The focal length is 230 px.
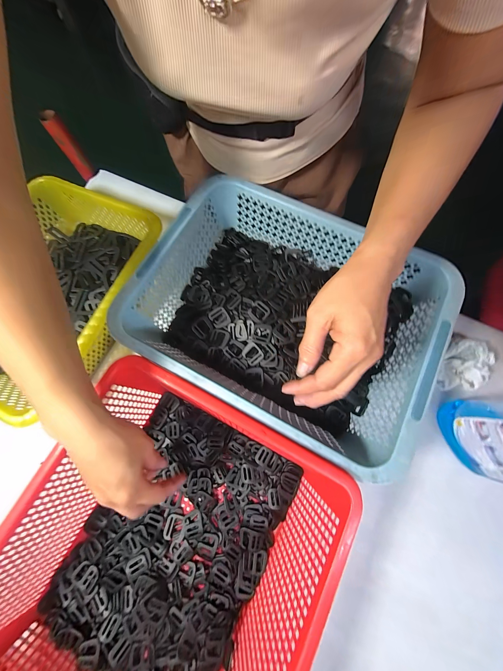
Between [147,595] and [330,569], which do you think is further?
[147,595]

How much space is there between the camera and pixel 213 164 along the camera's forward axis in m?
0.399

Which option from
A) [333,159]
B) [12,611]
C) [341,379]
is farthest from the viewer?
[333,159]

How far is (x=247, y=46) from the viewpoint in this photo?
0.166 metres

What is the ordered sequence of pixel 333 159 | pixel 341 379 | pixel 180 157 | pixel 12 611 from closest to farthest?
pixel 341 379 → pixel 12 611 → pixel 333 159 → pixel 180 157

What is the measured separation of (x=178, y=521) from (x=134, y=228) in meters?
0.477

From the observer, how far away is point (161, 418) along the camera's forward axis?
0.355 m

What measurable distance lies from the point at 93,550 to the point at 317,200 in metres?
0.656

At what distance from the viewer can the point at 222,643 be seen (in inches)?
10.96

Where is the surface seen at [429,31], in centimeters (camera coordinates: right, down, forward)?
(14.4, -24.7, 18.6)

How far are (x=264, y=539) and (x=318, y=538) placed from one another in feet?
0.353

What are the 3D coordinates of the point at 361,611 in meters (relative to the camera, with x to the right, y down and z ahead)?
(0.140, 0.351, 0.292)

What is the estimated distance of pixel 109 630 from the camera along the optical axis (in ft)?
0.922

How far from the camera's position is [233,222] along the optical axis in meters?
0.406

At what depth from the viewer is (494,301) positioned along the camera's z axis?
0.412 meters

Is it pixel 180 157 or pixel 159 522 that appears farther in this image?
pixel 180 157

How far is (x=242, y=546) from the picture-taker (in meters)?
0.311

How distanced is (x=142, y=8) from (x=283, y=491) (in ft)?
1.588

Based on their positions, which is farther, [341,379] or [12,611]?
[12,611]

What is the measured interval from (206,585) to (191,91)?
0.558 m

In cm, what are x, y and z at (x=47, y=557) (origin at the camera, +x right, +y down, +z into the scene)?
(-25.1, 27.3, 28.2)

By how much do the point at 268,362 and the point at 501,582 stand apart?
1.355 feet

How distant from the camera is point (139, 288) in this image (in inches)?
12.11
